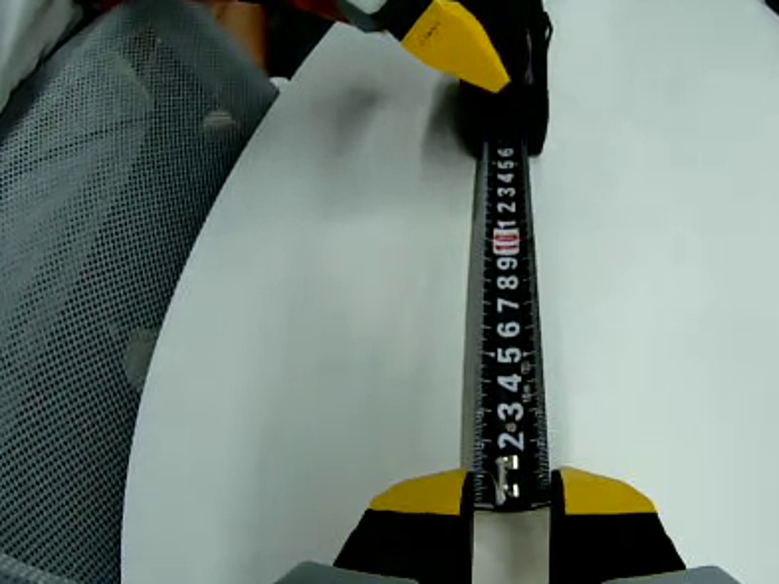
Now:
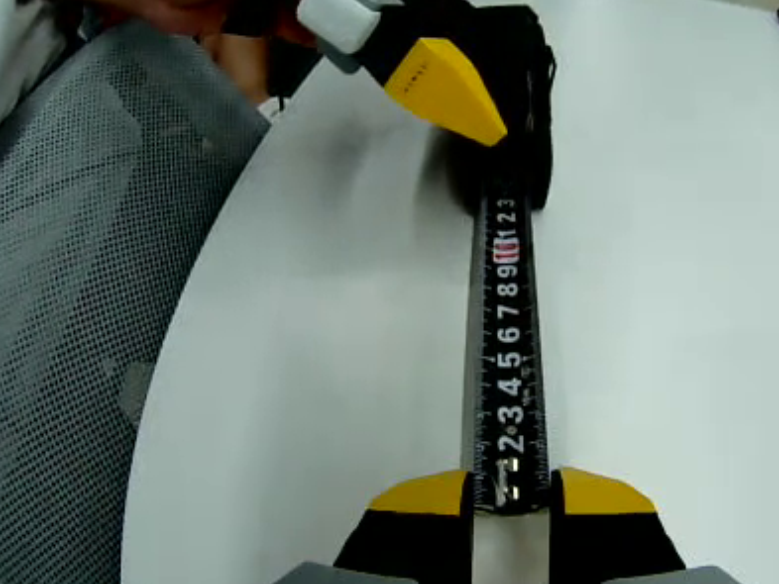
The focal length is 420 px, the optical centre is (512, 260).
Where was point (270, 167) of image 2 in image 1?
[279, 131]
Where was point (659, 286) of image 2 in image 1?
[651, 226]
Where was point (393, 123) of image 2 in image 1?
[400, 85]
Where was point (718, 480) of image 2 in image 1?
[715, 402]
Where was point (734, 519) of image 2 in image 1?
[732, 441]
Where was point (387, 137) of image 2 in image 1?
[395, 97]
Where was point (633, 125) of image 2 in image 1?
[625, 90]
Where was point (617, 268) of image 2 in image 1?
[612, 210]
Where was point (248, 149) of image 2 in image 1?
[258, 115]
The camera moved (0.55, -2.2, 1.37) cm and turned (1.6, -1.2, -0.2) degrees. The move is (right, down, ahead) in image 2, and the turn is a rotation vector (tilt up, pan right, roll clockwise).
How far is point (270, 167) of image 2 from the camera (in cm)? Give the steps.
In image 1: (279, 131)
Lens distortion: too large to triangulate
Depth ≈ 25.9 cm
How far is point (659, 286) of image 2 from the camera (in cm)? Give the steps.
In image 1: (651, 226)
Lens distortion: small
Corrected for the turn = (651, 226) rotated by (-1.6, 1.2, 0.2) degrees = (661, 238)
Parallax in y = 238 - 286 = -48 px
Pixels from centre = 238 - 260 = -22 px
Depth = (focal length · move down - pixels from centre · move ahead) / parallax = (420 · (-2.2) - (-22) · 1.37) / (-48) = (-924 - (-30.14)) / (-48) = -893.86 / (-48) = 18.6 cm
